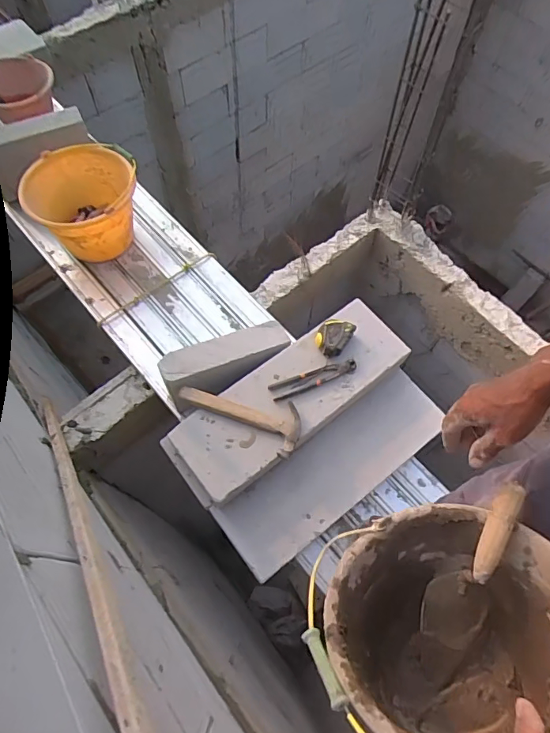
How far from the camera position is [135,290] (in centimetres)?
135.1

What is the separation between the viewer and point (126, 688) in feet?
1.39

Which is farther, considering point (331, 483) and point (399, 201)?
point (399, 201)

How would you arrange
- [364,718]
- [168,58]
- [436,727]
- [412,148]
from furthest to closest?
[168,58]
[412,148]
[436,727]
[364,718]

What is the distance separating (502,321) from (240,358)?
2.614 feet

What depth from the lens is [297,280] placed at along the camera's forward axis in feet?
4.68

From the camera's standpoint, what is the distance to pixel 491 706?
58.7 cm

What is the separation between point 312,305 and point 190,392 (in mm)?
712

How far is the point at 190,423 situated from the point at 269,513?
268 millimetres

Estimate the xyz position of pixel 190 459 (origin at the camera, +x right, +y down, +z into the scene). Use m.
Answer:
(-0.184, 0.203, 1.022)

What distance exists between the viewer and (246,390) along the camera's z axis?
1070 millimetres

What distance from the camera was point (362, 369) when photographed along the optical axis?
1111 mm

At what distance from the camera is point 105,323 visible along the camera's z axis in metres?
1.31

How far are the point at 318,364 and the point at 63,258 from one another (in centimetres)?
87.0

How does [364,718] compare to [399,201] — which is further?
[399,201]

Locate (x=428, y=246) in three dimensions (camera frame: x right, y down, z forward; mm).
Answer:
(481, -377, 1461)

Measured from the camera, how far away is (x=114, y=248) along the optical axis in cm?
136.3

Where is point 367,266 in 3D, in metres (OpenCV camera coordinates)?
(0.312, -0.338, 1.580)

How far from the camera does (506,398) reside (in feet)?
1.60

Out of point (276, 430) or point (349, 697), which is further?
point (276, 430)

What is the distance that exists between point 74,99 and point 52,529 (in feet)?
7.23

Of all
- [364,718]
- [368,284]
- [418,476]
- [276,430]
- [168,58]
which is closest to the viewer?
[364,718]

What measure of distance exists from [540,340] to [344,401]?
0.66m
